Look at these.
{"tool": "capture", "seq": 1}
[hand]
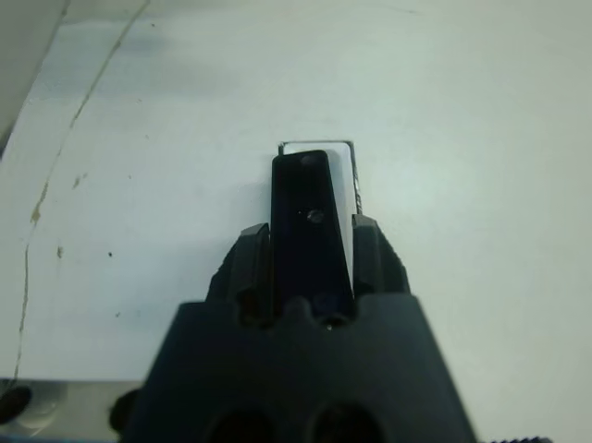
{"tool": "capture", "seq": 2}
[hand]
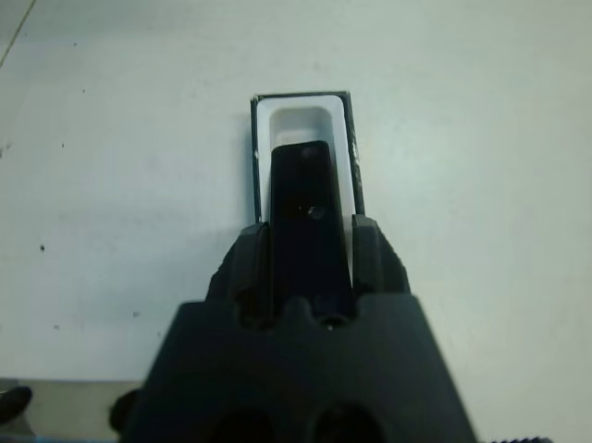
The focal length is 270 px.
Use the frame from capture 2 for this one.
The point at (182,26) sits 164 mm from the camera.
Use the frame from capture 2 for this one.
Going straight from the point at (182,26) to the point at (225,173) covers 100 mm.
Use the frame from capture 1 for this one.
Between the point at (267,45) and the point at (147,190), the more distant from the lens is the point at (267,45).
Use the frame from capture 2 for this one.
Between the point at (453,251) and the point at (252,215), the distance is 109 mm.
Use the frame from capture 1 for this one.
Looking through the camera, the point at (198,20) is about 238 mm away.
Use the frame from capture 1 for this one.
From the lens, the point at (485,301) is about 172 mm away.
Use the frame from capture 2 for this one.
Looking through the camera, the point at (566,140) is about 164 mm away.
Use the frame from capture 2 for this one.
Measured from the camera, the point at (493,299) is 143 mm away.
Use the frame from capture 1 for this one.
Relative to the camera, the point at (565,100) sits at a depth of 225 mm.
